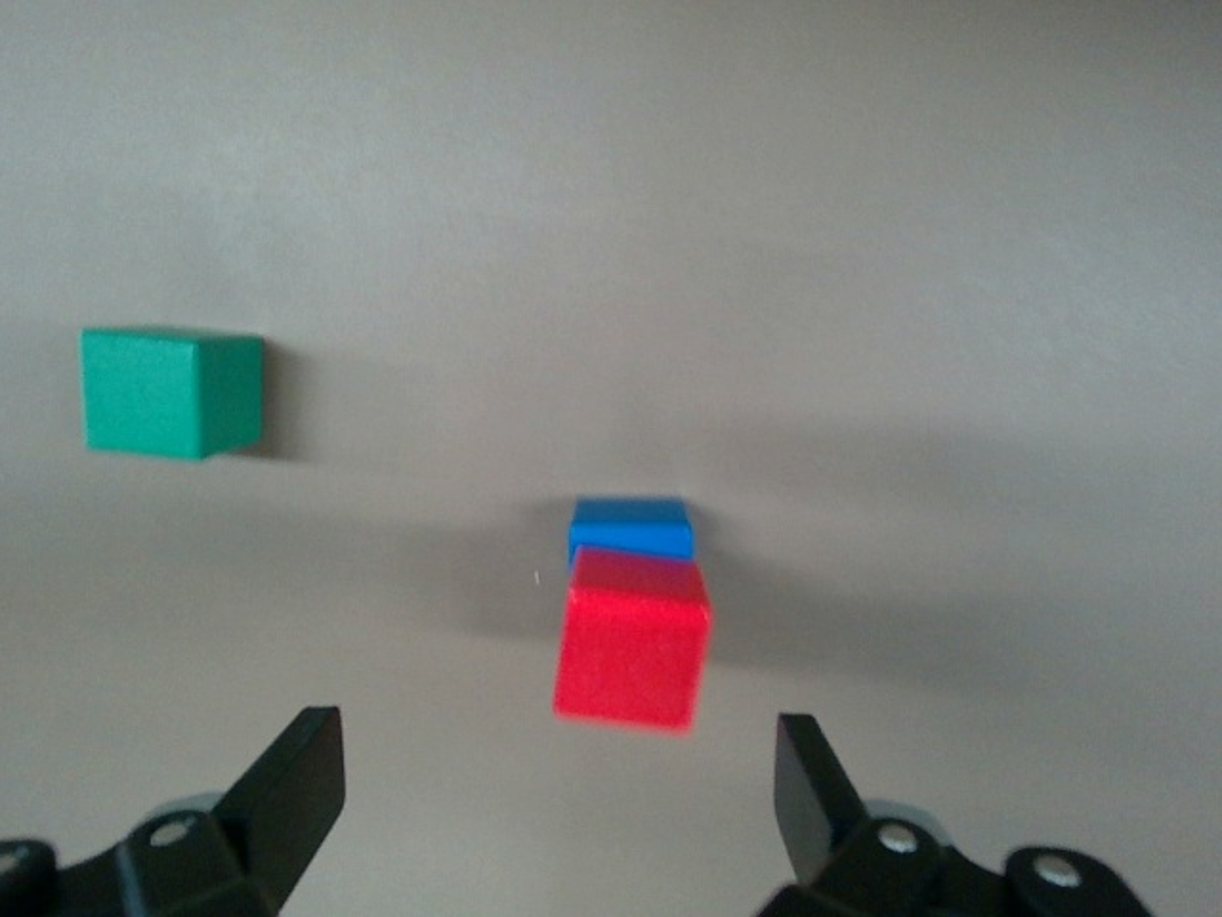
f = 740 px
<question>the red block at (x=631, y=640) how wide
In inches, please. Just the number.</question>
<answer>2.0</answer>
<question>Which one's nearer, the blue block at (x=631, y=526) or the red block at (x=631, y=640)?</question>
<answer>red block</answer>
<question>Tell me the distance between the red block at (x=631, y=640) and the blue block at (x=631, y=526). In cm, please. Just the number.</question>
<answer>5.5</answer>
